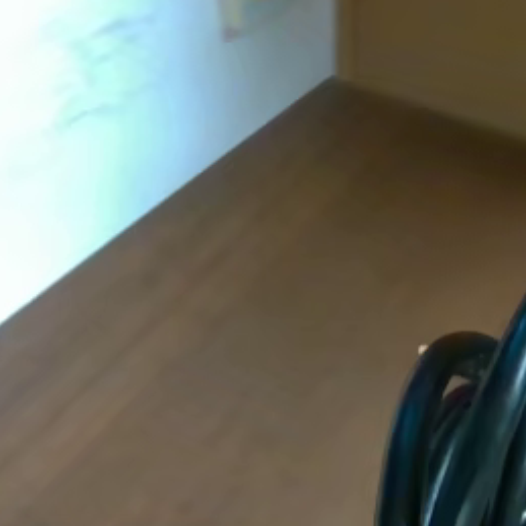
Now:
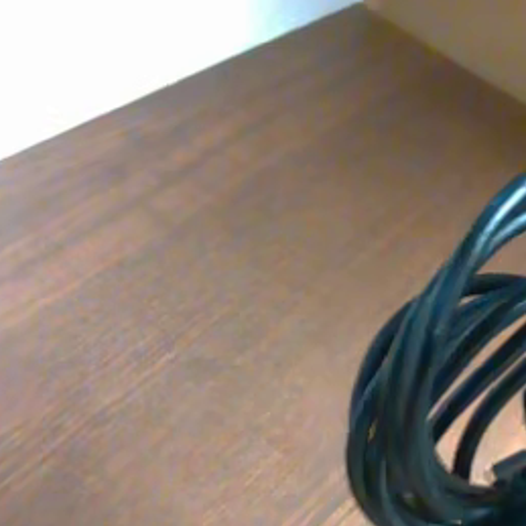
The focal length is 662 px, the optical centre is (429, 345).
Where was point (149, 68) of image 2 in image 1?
[158, 180]
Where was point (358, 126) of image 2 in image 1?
[356, 190]
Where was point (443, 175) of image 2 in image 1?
[445, 217]
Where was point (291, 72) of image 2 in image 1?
[284, 154]
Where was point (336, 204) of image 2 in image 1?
[353, 265]
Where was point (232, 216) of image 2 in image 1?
[261, 296]
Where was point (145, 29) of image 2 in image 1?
[149, 146]
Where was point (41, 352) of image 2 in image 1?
[119, 456]
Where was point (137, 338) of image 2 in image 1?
[201, 425]
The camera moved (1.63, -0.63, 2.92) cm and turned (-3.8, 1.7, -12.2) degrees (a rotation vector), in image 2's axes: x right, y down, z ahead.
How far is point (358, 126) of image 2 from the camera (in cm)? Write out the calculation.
Same point in image 1: (356, 190)
Lens distortion: small
With the camera's turn undone = (356, 190) rotated by (3.8, -1.7, 12.2) degrees = (375, 128)
Disparity in x = 375 - 358 = 17 px
Pixels from centre = 375 - 429 = -54 px
Depth = (focal length × move right - pixels from centre × move ahead) / disparity = (662 × 1.63 - (-54) × 2.92) / 17 = (1079.06 - (-157.68)) / 17 = 1236.74 / 17 = 72.7 cm
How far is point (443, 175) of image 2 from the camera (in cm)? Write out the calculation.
Same point in image 1: (445, 217)
Lens distortion: small
With the camera's turn undone = (445, 217) rotated by (3.8, -1.7, 12.2) degrees = (457, 176)
Disparity in x = 457 - 443 = 14 px
Pixels from centre = 457 - 429 = 28 px
Depth = (focal length × move right - pixels from centre × move ahead) / disparity = (662 × 1.63 - 28 × 2.92) / 14 = (1079.06 - 81.76) / 14 = 997.3 / 14 = 71.2 cm
